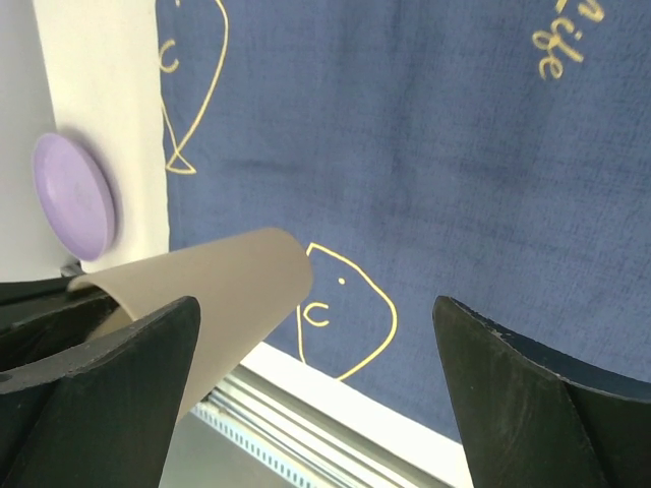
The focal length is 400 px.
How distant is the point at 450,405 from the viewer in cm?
37.1

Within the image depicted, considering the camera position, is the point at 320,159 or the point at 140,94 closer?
the point at 320,159

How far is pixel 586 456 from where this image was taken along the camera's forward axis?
6.5cm

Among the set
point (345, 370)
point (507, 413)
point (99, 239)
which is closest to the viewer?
point (507, 413)

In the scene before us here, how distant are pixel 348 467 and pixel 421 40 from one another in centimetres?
46.4

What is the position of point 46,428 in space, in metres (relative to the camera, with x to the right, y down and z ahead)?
(-0.047, 0.031, 0.066)

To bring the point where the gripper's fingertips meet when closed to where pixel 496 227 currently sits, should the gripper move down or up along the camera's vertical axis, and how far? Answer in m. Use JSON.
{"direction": "up", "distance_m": 0.035}

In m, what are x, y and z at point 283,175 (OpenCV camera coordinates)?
(-0.041, -0.071, 0.391)

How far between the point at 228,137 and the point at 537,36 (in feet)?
0.95

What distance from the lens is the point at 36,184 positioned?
2.085ft

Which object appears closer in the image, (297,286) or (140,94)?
(297,286)

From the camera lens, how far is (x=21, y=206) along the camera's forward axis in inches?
26.35

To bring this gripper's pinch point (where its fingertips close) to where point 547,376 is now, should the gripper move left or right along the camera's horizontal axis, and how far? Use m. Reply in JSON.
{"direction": "right", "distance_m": 0.047}

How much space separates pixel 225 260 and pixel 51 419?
161 millimetres

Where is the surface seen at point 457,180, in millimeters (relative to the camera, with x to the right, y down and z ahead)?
(100, -51, 303)

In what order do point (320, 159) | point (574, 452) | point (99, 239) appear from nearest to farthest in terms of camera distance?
point (574, 452) < point (320, 159) < point (99, 239)

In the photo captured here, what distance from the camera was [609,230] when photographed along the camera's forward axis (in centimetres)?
25.9

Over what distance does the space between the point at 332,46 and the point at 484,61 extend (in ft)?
0.40

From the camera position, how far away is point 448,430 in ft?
1.25

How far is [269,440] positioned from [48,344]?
425 mm

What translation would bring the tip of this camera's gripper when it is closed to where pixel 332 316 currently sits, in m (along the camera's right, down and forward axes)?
(0.011, 0.052, 0.268)

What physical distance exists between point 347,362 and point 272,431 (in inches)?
7.93

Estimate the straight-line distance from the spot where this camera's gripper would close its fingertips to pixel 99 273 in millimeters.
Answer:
110

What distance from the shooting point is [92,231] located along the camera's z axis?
0.65 metres

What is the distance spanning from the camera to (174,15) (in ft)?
1.32

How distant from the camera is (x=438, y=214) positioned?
12.60 inches

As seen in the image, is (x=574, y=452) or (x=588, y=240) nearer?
(x=574, y=452)
